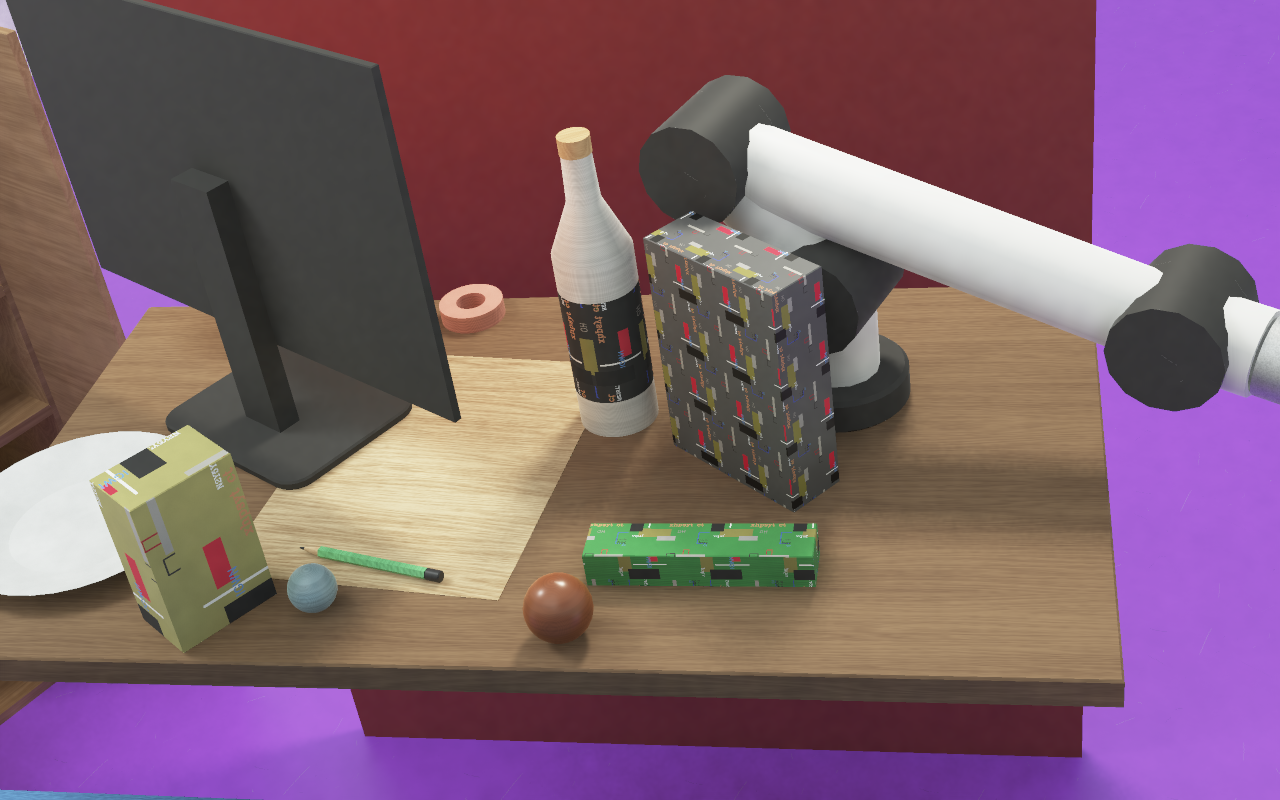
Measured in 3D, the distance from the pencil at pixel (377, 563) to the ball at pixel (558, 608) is 0.2 m.
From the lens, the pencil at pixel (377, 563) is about 1.5 m away.
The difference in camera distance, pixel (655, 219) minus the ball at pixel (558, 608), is 0.6 m.
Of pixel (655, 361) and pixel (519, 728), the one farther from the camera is pixel (519, 728).
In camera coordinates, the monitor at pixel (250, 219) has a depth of 1.6 m.
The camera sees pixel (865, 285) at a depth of 1.5 m.
